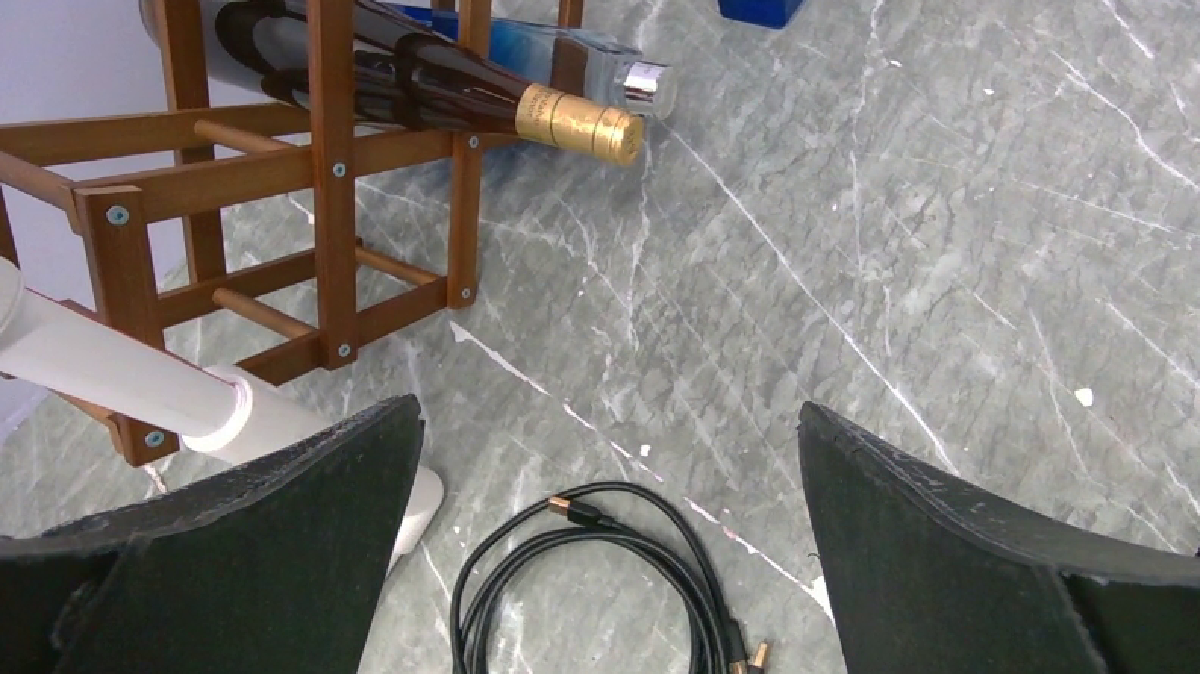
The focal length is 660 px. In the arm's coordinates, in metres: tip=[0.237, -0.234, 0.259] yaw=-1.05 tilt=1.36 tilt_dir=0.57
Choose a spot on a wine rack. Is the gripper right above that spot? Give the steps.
Wine rack: pixel (112, 205)
Where the gripper would land: (728, 566)
Gap right in the image ≈ -0.205 m
Gap up in the image ≈ 0.105 m
Image right, in the arm's axes = (cos(yaw), sin(yaw)) = (cos(-1.05), sin(-1.05)) = (0.498, -0.867)
Image up, in the arm's axes = (-sin(yaw), cos(yaw)) = (0.867, 0.498)
Move = gap right × image right + gap up × image up = -0.205 × (0.498, -0.867) + 0.105 × (0.867, 0.498) = (-0.011, 0.230) m
New position = tip + move = (0.237, -0.234) + (-0.011, 0.230) = (0.226, -0.004) m
Length of the move = √((-0.011)² + 0.230²) = 0.230 m
Lined up (within 0.02 m)? 0.230 ≥ 0.02, so no
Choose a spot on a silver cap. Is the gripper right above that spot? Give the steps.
Silver cap: pixel (652, 78)
Where the gripper would land: (728, 566)
Gap right in the image ≈ -0.021 m
Gap up in the image ≈ 0.277 m
Image right, in the arm's axes = (cos(yaw), sin(yaw)) = (cos(-1.05), sin(-1.05)) = (0.498, -0.867)
Image up, in the arm's axes = (-sin(yaw), cos(yaw)) = (0.867, 0.498)
Move = gap right × image right + gap up × image up = -0.021 × (0.498, -0.867) + 0.277 × (0.867, 0.498) = (0.230, 0.156) m
New position = tip + move = (0.237, -0.234) + (0.230, 0.156) = (0.467, -0.078) m
Length of the move = √(0.230² + 0.156²) = 0.278 m
Lined up (within 0.02 m)? 0.278 ≥ 0.02, so no
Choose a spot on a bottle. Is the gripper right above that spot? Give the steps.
Bottle: pixel (429, 85)
Where the gripper would land: (728, 566)
Gap right in the image ≈ -0.134 m
Gap up in the image ≈ 0.234 m
Image right, in the arm's axes = (cos(yaw), sin(yaw)) = (cos(-1.05), sin(-1.05)) = (0.498, -0.867)
Image up, in the arm's axes = (-sin(yaw), cos(yaw)) = (0.867, 0.498)
Move = gap right × image right + gap up × image up = -0.134 × (0.498, -0.867) + 0.234 × (0.867, 0.498) = (0.136, 0.233) m
New position = tip + move = (0.237, -0.234) + (0.136, 0.233) = (0.373, -0.001) m
Length of the move = √(0.136² + 0.233²) = 0.270 m
Lined up (within 0.02 m)? 0.270 ≥ 0.02, so no
